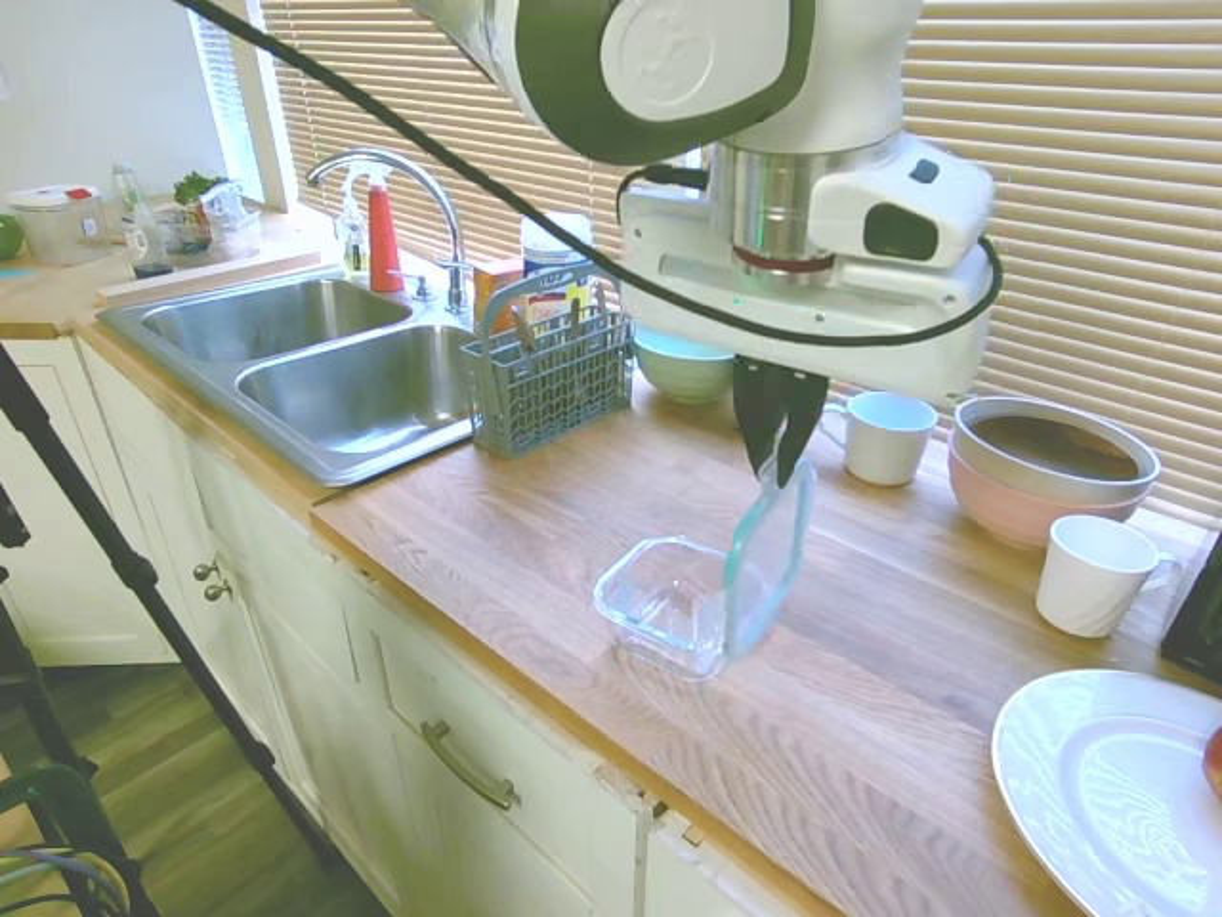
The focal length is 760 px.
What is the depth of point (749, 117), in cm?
28.8
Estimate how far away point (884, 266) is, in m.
0.341
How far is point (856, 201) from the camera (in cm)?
32.2
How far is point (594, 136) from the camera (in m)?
0.277
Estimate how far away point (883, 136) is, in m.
0.320
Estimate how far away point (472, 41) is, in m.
0.338
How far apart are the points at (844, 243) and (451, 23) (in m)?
0.204
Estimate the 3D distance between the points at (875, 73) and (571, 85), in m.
0.129
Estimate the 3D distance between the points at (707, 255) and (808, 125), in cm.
10.1
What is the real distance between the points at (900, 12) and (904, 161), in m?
0.061
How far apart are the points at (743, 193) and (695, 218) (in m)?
0.054
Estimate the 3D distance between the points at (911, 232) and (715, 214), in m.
0.094
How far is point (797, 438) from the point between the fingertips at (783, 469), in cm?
4.1
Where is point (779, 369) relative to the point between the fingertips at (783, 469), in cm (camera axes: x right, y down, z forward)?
-1.6, -5.7, -5.9
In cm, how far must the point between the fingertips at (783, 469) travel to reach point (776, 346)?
10.4
